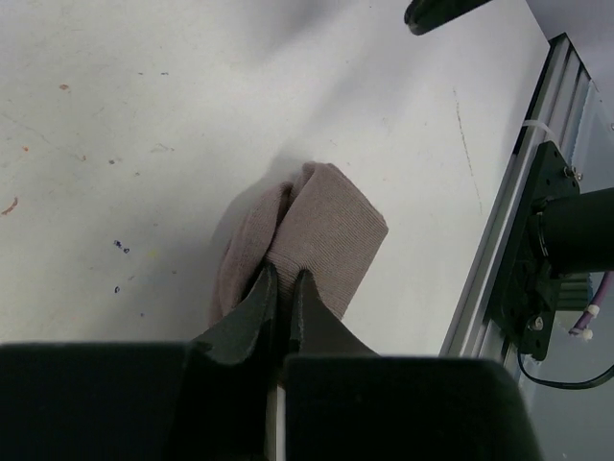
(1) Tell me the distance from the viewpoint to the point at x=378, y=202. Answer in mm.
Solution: It's roughly 225 mm from the lens.
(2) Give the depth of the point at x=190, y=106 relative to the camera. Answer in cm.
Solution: Estimated at 16.6 cm.
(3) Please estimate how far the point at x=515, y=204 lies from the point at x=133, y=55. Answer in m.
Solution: approx 0.298 m
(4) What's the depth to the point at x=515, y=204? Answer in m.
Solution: Around 0.313 m.
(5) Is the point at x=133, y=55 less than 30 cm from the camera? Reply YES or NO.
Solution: YES
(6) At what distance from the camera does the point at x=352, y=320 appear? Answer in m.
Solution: Looks like 0.200 m.
